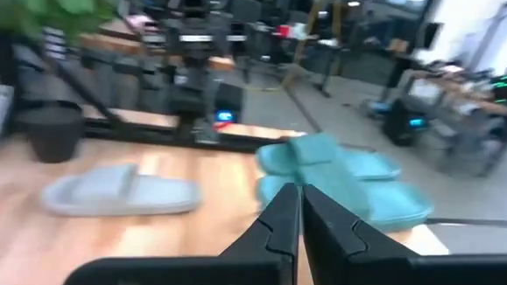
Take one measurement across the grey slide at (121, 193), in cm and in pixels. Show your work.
Real size ≈ 9.1 cm
Endpoints: (121, 164), (121, 215)
Apparent size = 215 - 164 = 51 px
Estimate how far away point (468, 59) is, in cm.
372.6
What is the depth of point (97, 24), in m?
0.464
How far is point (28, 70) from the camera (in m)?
0.598
